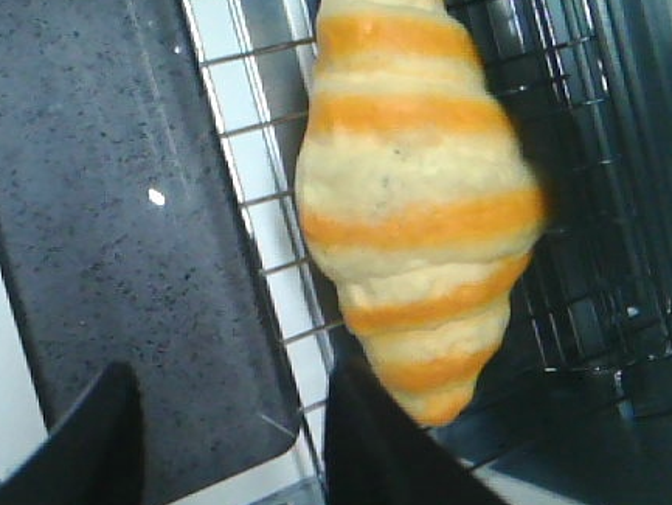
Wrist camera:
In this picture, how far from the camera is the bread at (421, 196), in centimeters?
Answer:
It's 20.9 cm away.
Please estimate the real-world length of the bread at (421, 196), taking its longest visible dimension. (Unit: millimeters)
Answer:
It's 118 mm long.
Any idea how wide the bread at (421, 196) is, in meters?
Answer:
My estimate is 0.065 m.
